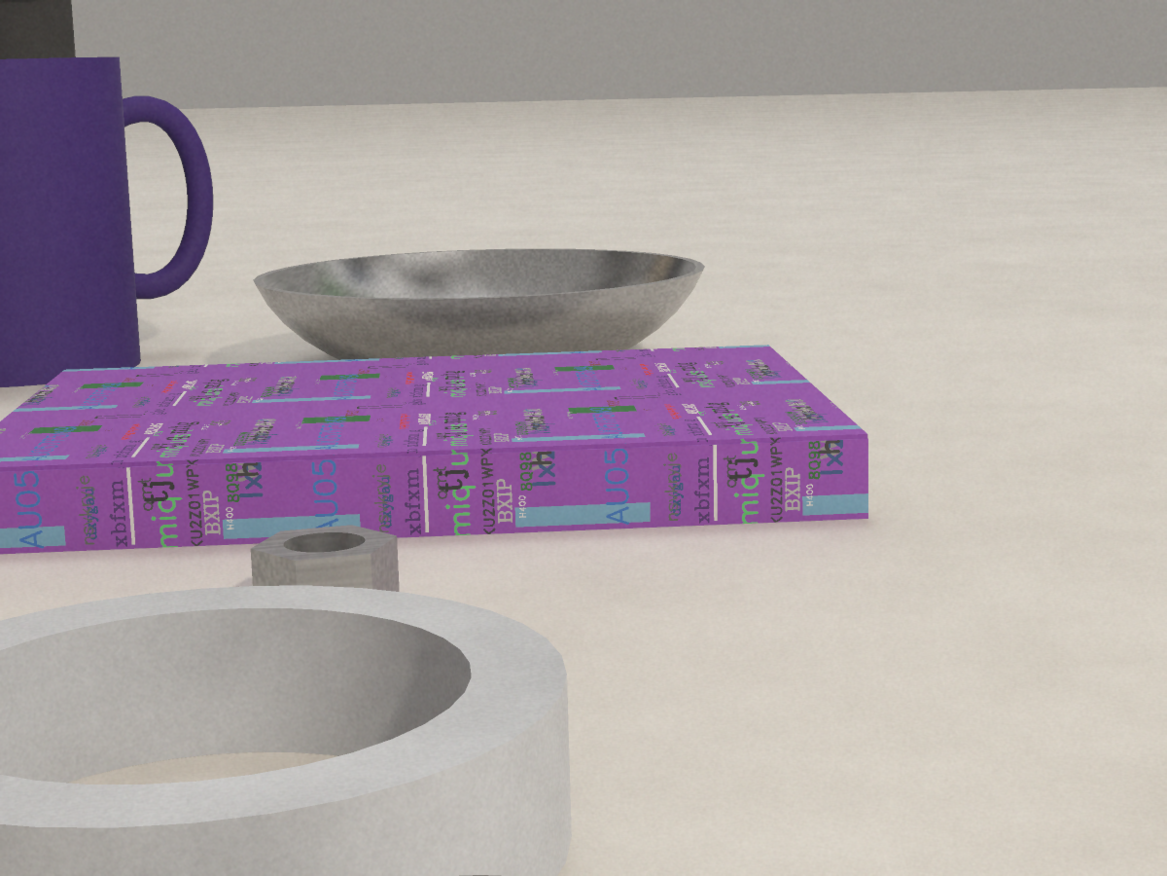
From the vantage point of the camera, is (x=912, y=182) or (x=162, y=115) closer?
(x=162, y=115)

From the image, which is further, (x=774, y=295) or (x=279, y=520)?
(x=774, y=295)

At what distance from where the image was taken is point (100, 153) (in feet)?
2.262

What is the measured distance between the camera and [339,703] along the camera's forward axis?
30.8cm

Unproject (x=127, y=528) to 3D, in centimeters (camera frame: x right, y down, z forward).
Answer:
(-10.5, 2.1, 44.6)

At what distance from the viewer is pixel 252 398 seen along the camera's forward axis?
524 mm

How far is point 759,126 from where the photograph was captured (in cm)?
287.8

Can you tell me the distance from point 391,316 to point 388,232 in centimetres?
64.8

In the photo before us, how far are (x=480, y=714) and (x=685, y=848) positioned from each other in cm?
3.8

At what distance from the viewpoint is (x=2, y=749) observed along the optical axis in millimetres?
291

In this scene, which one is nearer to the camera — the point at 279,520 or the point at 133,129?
the point at 279,520

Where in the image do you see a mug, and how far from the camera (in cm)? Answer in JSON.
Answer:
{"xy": [80, 217], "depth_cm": 68.4}

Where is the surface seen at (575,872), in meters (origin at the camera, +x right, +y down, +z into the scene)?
(-0.001, 0.059, 0.263)

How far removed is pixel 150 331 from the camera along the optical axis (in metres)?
0.814

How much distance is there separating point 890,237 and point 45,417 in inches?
28.25

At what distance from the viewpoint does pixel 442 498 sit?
0.449 meters

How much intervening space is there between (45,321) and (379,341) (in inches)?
5.23

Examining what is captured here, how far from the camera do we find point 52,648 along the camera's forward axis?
0.297 metres
